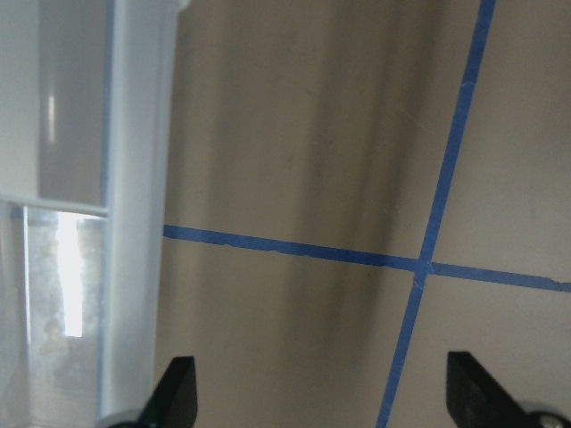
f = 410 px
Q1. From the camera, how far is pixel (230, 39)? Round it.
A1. 0.27 m.

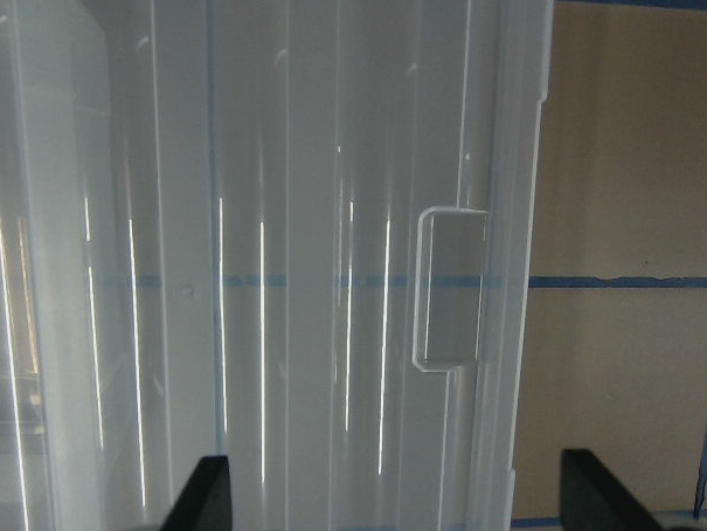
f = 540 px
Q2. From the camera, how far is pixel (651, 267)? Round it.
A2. 0.49 m.

